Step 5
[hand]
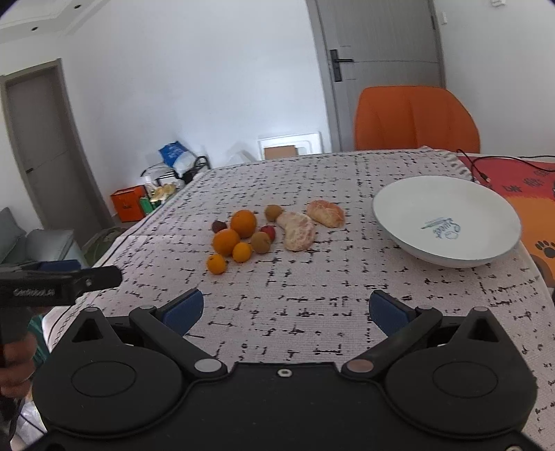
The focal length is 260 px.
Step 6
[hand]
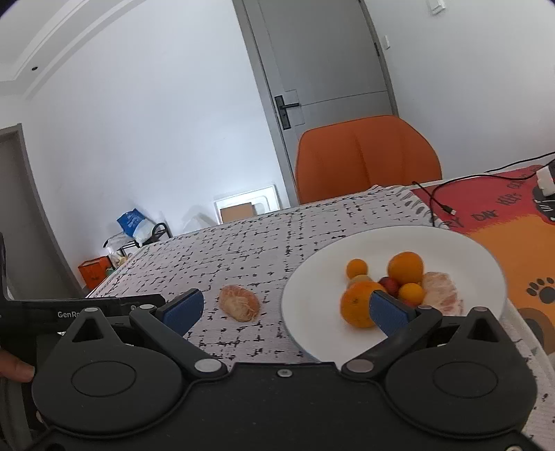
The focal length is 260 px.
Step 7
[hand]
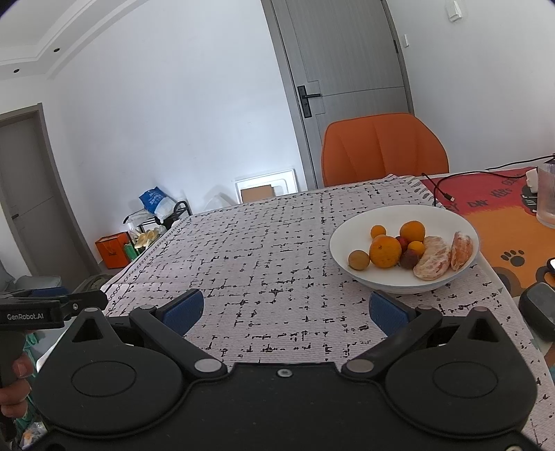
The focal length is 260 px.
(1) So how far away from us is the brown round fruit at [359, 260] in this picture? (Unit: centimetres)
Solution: 31.6
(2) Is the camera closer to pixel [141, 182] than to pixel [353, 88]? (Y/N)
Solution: N
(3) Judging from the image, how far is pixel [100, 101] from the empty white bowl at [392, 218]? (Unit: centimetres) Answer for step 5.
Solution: 277.8
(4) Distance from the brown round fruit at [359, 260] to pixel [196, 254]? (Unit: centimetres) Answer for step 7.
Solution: 31.9
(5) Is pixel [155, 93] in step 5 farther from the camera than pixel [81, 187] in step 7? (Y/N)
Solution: N
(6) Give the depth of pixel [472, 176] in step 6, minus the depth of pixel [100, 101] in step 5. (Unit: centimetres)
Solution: -135.7
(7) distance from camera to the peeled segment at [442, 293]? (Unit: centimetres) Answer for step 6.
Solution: 19.1
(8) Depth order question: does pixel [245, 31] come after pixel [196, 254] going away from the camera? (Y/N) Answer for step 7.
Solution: Y
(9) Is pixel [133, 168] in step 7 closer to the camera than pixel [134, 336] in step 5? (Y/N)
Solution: N
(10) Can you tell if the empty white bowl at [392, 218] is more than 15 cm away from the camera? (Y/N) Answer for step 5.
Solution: Y
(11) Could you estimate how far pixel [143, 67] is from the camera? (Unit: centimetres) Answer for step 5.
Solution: 164.2
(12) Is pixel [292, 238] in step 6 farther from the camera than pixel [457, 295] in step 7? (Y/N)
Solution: Y
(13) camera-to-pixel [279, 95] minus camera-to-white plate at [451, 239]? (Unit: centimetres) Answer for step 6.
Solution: 131.1
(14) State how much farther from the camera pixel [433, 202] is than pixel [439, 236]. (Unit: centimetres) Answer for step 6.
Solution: 16.0
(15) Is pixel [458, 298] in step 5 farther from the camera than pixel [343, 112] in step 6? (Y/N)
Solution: N
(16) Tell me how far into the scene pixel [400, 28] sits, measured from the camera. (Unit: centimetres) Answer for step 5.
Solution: 120.7
